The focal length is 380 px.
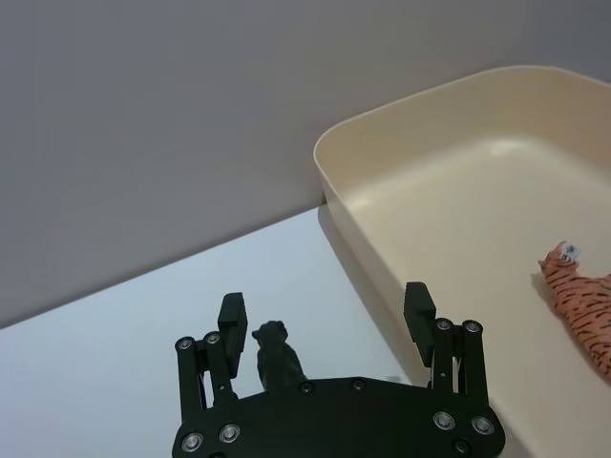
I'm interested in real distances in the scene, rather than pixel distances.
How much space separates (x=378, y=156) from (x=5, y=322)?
35.9 cm

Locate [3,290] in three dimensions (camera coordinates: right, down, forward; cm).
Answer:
(-24.7, 5.5, 30.3)

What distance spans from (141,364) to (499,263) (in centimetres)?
27.5

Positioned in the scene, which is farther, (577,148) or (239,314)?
(577,148)

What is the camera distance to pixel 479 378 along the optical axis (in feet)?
0.448

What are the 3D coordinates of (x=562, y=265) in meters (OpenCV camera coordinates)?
(0.161, 0.027, 0.235)

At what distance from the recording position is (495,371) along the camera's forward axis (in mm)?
217

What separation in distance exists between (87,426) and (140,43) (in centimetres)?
25.5

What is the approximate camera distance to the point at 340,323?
0.906ft

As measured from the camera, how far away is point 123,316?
30.5cm

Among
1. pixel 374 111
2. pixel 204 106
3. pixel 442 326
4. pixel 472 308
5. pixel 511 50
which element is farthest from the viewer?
pixel 511 50

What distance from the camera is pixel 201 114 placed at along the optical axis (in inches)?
11.37

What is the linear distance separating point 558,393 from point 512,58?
31.9cm

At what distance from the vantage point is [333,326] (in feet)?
0.902

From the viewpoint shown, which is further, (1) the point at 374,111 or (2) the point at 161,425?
(1) the point at 374,111

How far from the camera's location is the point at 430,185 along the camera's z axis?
362mm

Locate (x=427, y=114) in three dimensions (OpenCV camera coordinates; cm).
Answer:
(11.4, -10.3, 35.8)

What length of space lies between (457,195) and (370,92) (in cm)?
12.4

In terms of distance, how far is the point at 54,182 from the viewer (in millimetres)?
274

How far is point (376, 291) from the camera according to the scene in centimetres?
29.1

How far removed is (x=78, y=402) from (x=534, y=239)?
0.356m

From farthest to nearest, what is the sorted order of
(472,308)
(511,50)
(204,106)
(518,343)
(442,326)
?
(511,50), (204,106), (472,308), (518,343), (442,326)

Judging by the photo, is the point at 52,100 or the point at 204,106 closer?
the point at 52,100
